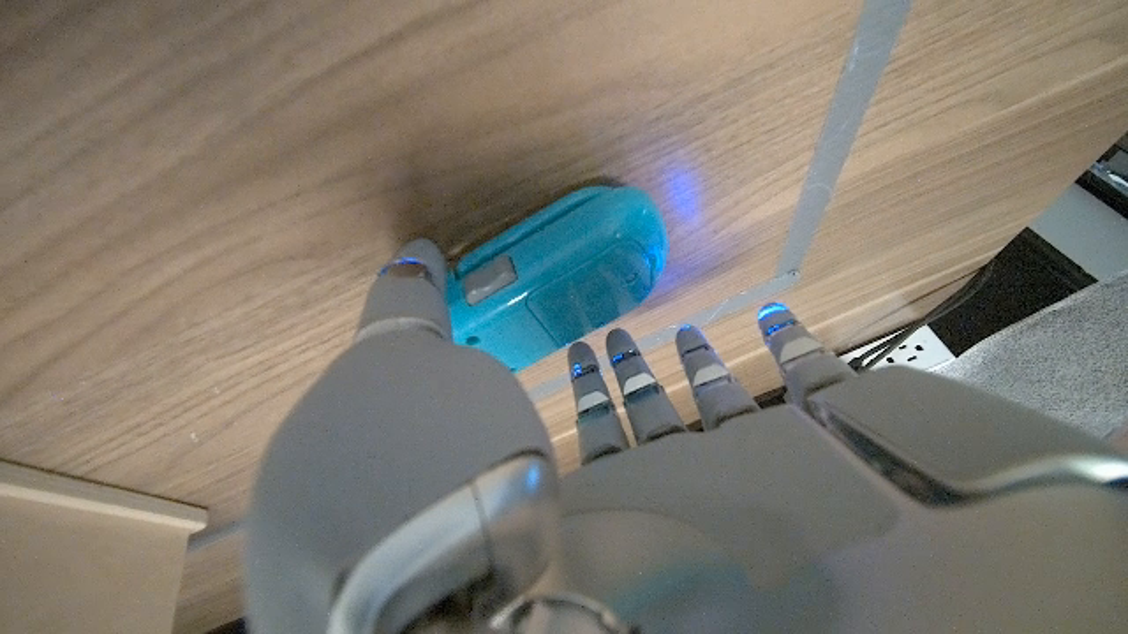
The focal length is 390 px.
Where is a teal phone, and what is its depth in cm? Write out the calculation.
Position in the image: (556, 284)
Endpoints: (525, 219), (590, 332)
Size in the image = √((590 - 525)² + (332 - 219)²) = 130 px
True size ≈ 4.7 cm
Distance = focal length · true size / size in the image = 390 · 4.7 / 130 = 14.1 cm
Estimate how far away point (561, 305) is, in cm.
14.2
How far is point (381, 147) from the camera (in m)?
0.111
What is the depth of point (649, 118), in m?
0.130
